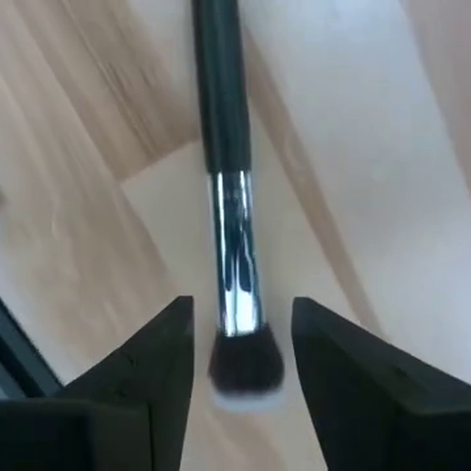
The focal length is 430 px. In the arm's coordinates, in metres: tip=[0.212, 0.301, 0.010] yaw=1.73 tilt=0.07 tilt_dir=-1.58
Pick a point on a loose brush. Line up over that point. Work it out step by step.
Loose brush: pixel (228, 196)
Going straight down, the gripper lands at: (243, 298)
Offset right in the image ~ -0.005 m
Offset up in the image ~ 0.027 m
Image right, in the arm's axes = (cos(yaw), sin(yaw)) = (cos(1.73), sin(1.73)) = (-0.159, 0.987)
Image up, in the arm's axes = (-sin(yaw), cos(yaw)) = (-0.987, -0.159)
Move = offset right * image right + offset up * image up = -0.005 * (-0.159, 0.987) + 0.027 * (-0.987, -0.159) = (-0.026, -0.009) m
New position = tip + move = (0.212, 0.301) + (-0.026, -0.009) = (0.186, 0.292) m
Distance to move = sqrt((-0.026)**2 + (-0.009)**2) = 0.028 m
Lined up before moving (within 0.02 m)? 0.028 >= 0.02, so no
